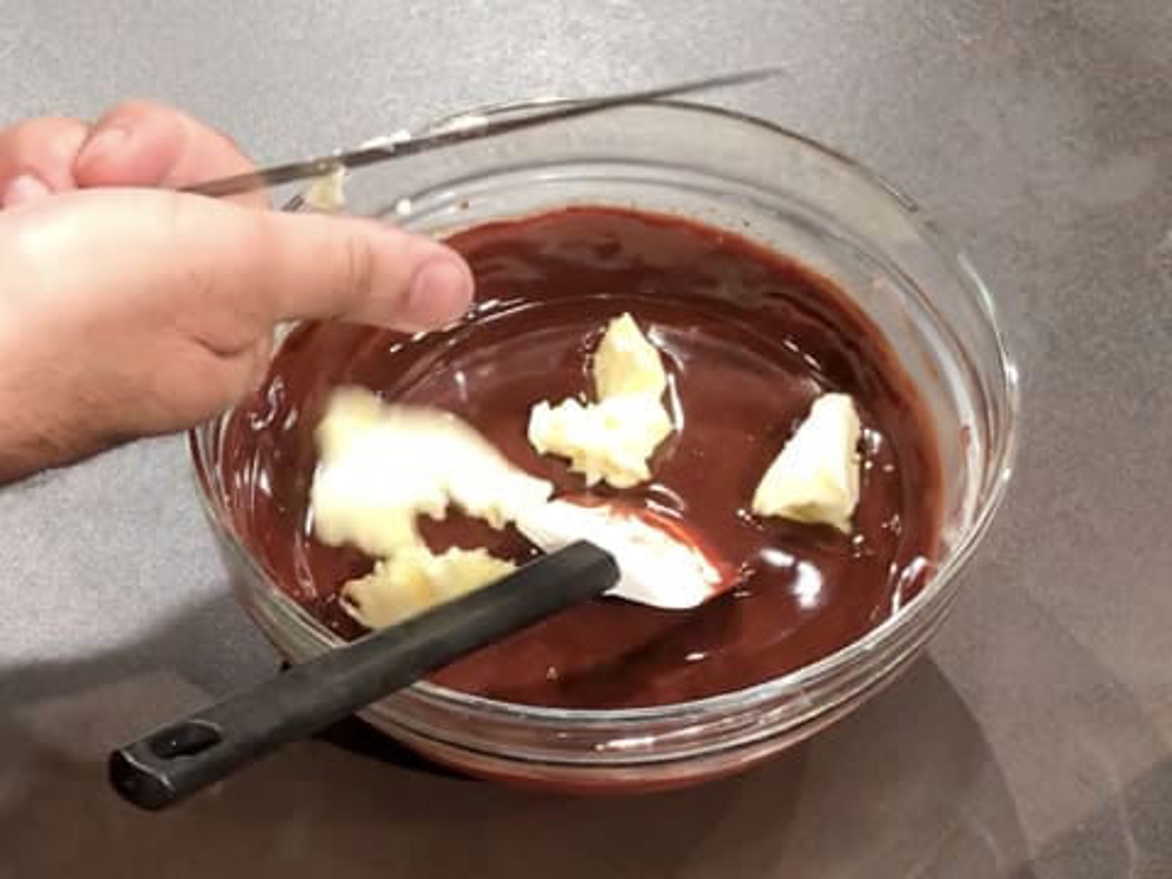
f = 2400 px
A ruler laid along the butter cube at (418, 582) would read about two inches.
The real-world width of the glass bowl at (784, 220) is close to nine inches.
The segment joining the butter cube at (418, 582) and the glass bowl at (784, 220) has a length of seven inches.
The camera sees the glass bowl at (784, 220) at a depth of thirty inches.
